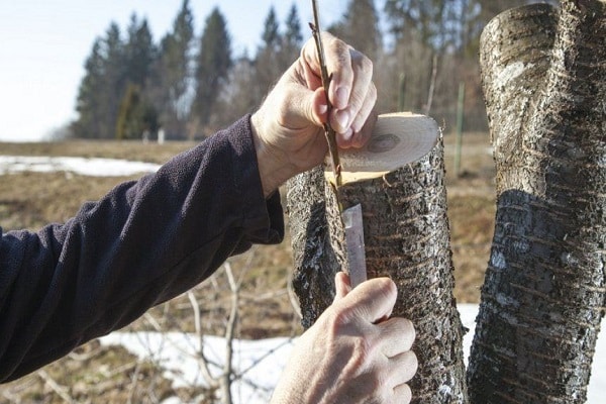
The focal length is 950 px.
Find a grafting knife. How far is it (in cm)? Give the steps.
Pixel: (355, 244)
Opposite edges: (352, 206), (358, 284)
Size in pixels = √((358 - 352)² + (284 - 206)²) = 78 px
Actual size ≈ 8.5 cm
Depth = focal length × actual size / size in pixels = 950 × 8.5 / 78 = 103.5 cm
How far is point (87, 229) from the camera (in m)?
1.234
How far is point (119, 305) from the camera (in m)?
1.239
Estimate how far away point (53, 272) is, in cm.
122.7
